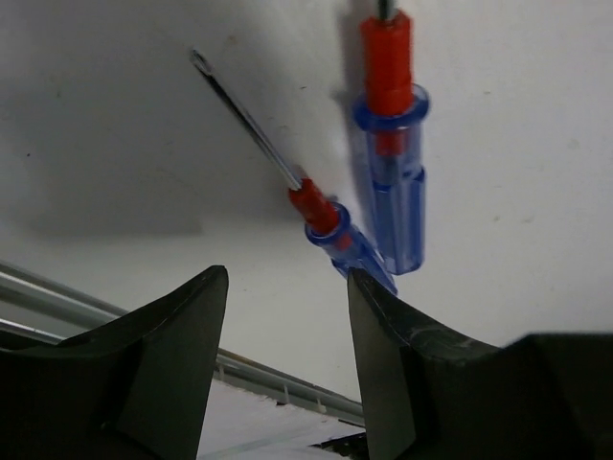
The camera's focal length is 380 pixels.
If the aluminium rail at (57, 287) rolls and bumps the slanted screwdriver at (330, 225), does the slanted screwdriver at (330, 225) get pushed left or right as the camera sees it?
Answer:
Right.
If the aluminium rail at (57, 287) were in the middle of the frame, which direction, left or right, would the camera turn to put the slanted screwdriver at (330, 225) there instead?
Answer:
Right.
